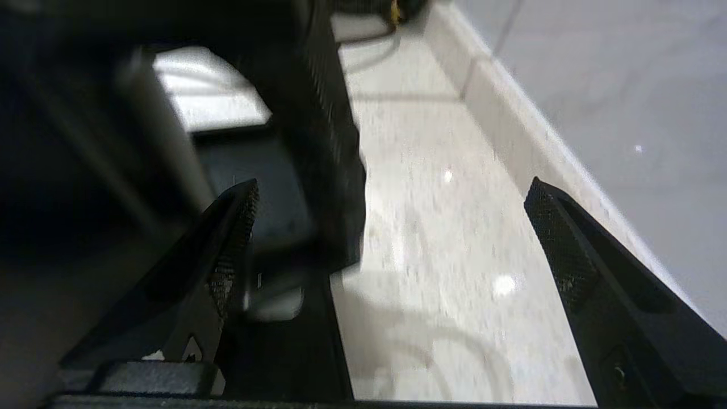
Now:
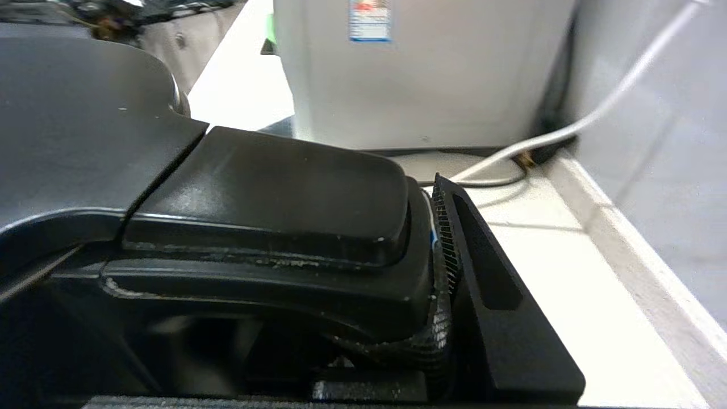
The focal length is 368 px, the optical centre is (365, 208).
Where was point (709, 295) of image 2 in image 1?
[599, 158]
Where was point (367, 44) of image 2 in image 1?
out of view
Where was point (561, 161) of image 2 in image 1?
[434, 8]
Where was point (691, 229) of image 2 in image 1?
[583, 66]
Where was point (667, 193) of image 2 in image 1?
[556, 17]
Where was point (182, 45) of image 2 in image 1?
out of view
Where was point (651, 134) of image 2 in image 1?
out of view
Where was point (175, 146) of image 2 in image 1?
out of view
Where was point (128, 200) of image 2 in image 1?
out of view
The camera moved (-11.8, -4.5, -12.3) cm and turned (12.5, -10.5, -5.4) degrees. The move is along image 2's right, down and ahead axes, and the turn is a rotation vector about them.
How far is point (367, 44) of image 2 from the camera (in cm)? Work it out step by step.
Match in image 1: out of view, so can't triangulate
Estimated depth ≈ 44.3 cm
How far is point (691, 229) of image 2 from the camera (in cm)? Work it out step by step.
Match in image 1: (583, 66)
Lens distortion: small
Without the rotation = (583, 66) rotated by (-12.5, 10.5, 5.4) degrees = (680, 165)
Disparity in y = 165 − 229 = -64 px
Pixels from centre = 165 − 208 = -43 px
Depth = (focal length × move down − pixels from centre × move ahead) ÷ disparity = (368 × (-4.5) − (-43) × (-12.3)) ÷ (-64) = (-1656 − 528.9) ÷ (-64) = -2184.9 ÷ (-64) = 34.1 cm
